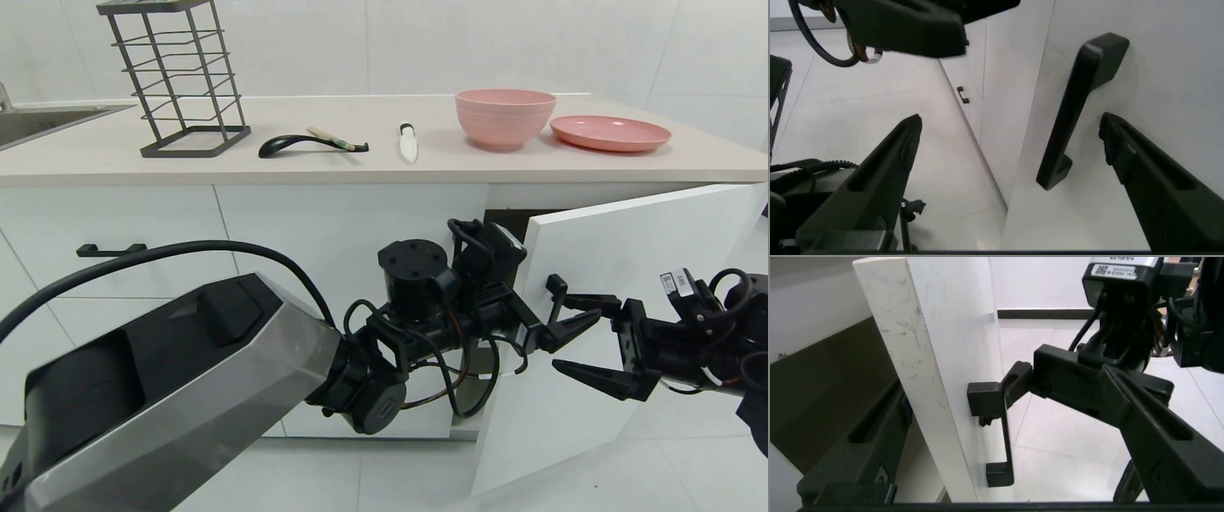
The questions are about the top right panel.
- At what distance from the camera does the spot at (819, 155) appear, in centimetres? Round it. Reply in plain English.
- From the lens, the spot at (819, 155) is about 93 centimetres away.
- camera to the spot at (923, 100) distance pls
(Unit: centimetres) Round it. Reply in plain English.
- From the viewpoint of this photo, the spot at (923, 100) is 113 centimetres away.
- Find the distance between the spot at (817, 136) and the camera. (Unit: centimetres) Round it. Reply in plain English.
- The spot at (817, 136) has a depth from the camera of 101 centimetres.
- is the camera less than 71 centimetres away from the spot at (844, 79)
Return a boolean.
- False
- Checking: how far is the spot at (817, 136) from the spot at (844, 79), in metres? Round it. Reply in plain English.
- The 3D distance between the spot at (817, 136) and the spot at (844, 79) comes to 0.45 metres.
